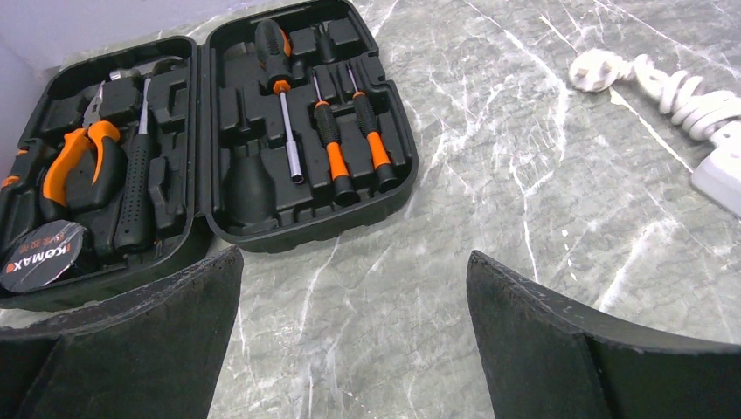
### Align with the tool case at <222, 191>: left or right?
left

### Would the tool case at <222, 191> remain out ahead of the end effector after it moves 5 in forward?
no

